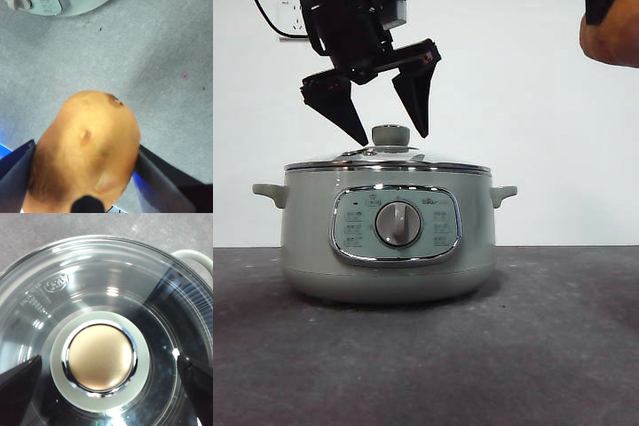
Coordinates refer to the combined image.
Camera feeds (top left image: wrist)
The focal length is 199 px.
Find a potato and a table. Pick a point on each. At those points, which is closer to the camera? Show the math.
Potato: pixel (86, 146), depth ≈ 9.0 cm
Table: pixel (170, 58), depth ≈ 33.6 cm
Depths: 9.0 < 33.6
Answer: potato
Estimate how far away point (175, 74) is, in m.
0.34
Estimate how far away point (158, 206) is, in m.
0.10
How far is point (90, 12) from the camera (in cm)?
33.9
